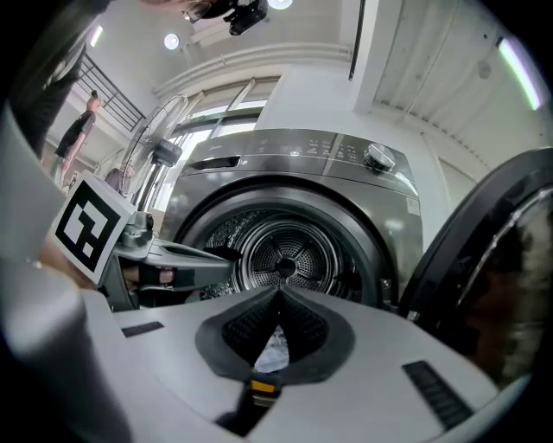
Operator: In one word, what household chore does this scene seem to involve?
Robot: Laundry
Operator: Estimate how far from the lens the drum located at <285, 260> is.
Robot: approx. 65.9cm
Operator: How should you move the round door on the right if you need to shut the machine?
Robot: Swing it gently on its hinge
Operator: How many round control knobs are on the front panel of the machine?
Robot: Just one
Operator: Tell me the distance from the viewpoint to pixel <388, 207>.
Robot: approx. 18.9cm
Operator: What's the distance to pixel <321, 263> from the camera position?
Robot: approx. 63.1cm
